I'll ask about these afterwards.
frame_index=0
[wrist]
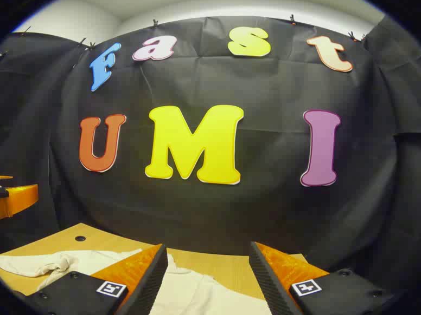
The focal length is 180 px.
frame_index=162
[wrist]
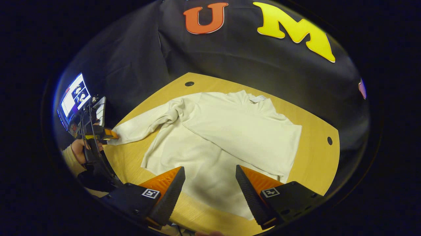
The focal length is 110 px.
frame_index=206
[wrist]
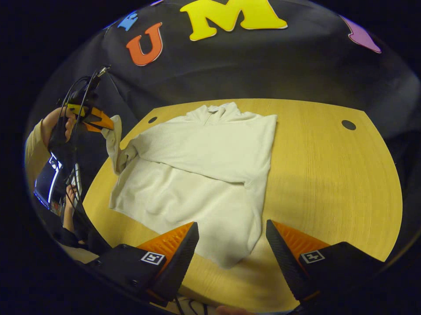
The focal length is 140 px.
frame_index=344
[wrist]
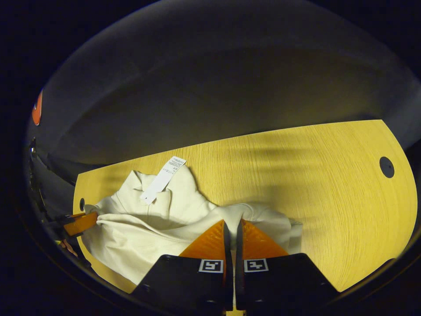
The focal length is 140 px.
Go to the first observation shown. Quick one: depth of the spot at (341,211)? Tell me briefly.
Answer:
Around 54.5 cm.
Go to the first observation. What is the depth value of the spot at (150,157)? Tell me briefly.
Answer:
Maybe 67.5 cm.
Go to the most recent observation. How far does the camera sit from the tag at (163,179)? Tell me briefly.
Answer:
Roughly 24.2 cm.
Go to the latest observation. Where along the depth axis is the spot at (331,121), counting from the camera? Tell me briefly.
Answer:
Depth: 21.1 cm.
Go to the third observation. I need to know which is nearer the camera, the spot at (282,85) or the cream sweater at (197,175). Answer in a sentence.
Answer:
The nearer one is the cream sweater at (197,175).
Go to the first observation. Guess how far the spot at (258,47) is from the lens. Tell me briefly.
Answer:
65.2 cm, roughly.
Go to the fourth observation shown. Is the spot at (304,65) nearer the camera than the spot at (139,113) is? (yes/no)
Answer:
Yes.
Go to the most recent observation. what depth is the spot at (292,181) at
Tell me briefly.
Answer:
Close to 18.3 cm.
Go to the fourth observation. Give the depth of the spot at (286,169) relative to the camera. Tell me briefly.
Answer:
About 19.6 cm.
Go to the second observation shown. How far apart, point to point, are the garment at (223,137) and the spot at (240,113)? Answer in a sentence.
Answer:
It's about 14.2 cm.
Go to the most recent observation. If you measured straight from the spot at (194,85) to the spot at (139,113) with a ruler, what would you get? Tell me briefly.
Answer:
About 11.0 cm.
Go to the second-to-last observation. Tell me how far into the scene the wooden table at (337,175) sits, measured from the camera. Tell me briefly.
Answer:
21.3 cm.
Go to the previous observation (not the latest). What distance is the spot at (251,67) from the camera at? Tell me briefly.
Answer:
Somewhere near 40.8 cm.
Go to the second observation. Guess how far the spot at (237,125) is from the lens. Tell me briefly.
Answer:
35.2 cm or so.
